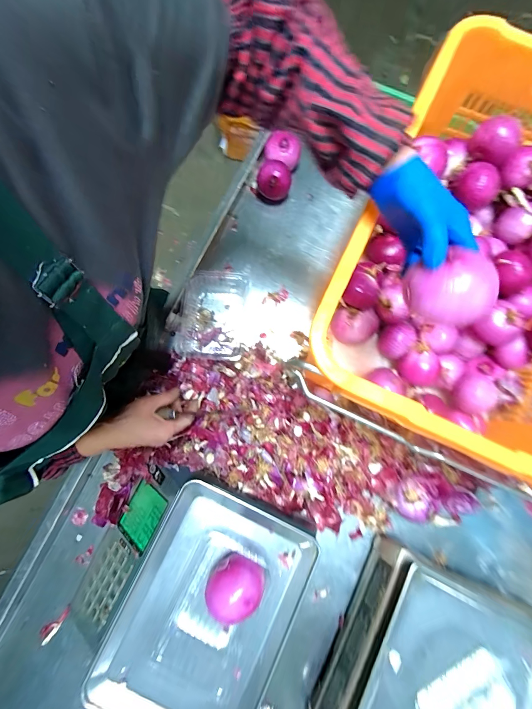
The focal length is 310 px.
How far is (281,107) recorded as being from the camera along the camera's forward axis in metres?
0.318

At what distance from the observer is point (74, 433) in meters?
0.323

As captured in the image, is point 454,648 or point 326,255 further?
point 326,255

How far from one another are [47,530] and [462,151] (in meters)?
0.985

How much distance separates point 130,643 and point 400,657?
1.288 ft

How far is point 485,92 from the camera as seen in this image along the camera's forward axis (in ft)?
1.617

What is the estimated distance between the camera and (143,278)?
1.029 ft

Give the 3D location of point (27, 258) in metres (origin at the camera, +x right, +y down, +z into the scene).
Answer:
(-0.154, -0.062, 0.200)

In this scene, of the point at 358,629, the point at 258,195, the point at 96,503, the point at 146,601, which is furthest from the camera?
the point at 258,195

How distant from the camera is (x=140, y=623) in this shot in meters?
0.451

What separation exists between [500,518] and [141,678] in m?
0.658

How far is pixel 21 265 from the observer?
199 millimetres

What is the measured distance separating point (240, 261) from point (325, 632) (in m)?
0.726

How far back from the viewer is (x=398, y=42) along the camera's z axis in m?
1.401

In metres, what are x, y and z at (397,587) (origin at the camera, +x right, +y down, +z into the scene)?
(0.207, 0.367, 0.491)

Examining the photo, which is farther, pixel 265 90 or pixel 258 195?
pixel 258 195

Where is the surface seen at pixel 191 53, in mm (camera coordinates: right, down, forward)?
(-59, -235, 244)

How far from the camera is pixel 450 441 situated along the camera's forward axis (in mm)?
346

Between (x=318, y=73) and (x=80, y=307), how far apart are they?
0.307 metres

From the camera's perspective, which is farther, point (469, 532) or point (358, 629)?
point (469, 532)

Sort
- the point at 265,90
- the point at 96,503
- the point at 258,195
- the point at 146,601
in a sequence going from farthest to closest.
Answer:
the point at 258,195, the point at 96,503, the point at 146,601, the point at 265,90

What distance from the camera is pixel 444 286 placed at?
0.977 feet

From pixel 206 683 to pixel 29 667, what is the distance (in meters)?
0.379
